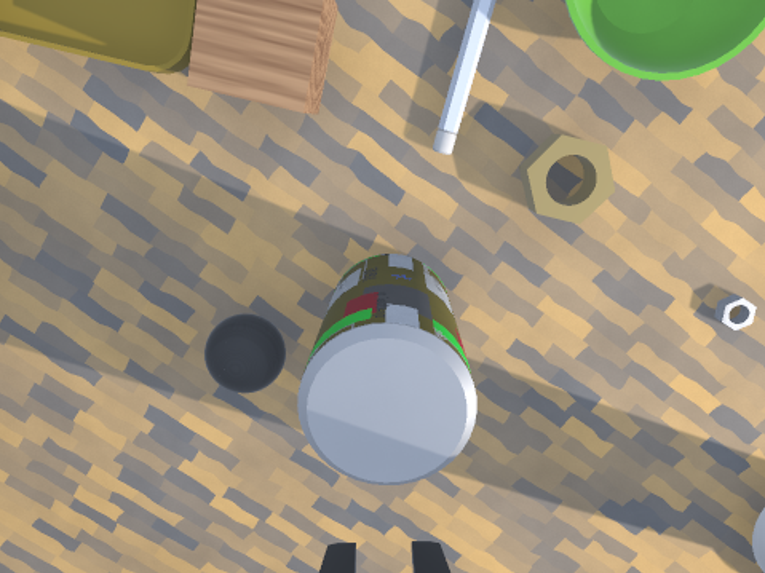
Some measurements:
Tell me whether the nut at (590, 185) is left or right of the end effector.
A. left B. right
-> B
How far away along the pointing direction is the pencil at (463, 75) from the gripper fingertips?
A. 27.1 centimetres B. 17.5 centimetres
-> B
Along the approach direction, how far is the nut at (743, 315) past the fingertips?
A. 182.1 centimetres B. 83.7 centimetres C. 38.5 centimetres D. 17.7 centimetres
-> D
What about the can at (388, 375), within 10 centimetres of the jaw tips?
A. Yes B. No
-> A
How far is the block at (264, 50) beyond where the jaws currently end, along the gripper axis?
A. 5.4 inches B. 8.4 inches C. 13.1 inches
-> A
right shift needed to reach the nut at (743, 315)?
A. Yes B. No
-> A
